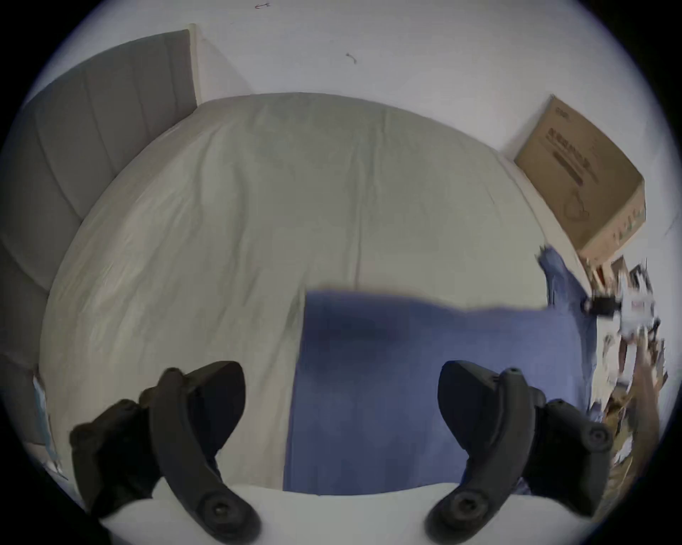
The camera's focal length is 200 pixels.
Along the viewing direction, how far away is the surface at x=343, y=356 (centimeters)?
Looks like 16 cm.

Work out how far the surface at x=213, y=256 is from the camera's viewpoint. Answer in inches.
It's about 7 in away.

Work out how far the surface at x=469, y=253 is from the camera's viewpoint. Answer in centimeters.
Its depth is about 24 cm.

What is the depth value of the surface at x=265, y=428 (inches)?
Roughly 5 in from the viewpoint.

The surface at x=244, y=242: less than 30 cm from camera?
Yes.

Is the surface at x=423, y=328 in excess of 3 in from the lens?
Yes.

